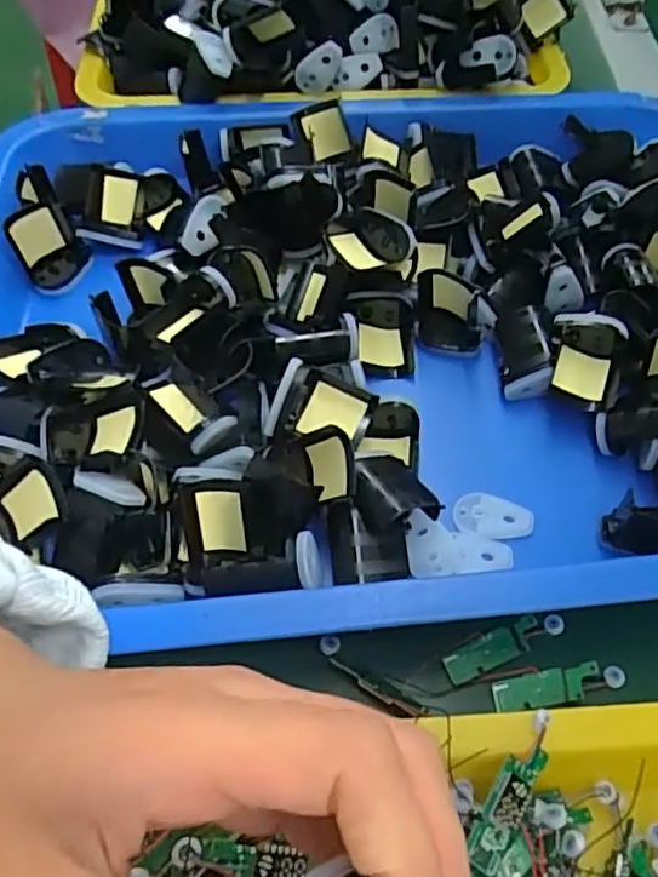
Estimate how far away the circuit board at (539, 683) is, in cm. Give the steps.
Opposite edges: (491, 696), (600, 676)
Actual span ~ 4.4 cm
Span in pixels = sqrt((600 - 491)**2 + (696 - 676)**2) = 111 px
Focal length ~ 700 px
Distance from the camera = focal length * actual span / span in pixels = 700 * 4.4 / 111 = 27.7 cm
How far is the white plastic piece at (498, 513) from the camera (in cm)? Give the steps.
Opposite edges: (453, 506), (533, 528)
Actual span ~ 3.7 cm
Span in pixels = sqrt((533 - 453)**2 + (528 - 506)**2) = 83 px
Distance from the camera = focal length * actual span / span in pixels = 700 * 3.7 / 83 = 31.2 cm
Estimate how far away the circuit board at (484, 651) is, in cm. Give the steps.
Opposite edges: (445, 673), (539, 626)
Actual span ~ 4.3 cm
Span in pixels = sqrt((539 - 445)**2 + (673 - 626)**2) = 105 px
Distance from the camera = focal length * actual span / span in pixels = 700 * 4.3 / 105 = 28.7 cm
